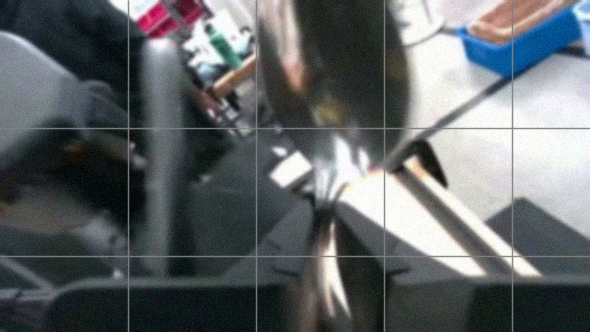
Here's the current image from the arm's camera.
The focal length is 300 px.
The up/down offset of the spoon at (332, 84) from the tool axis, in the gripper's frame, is 2 inches up.
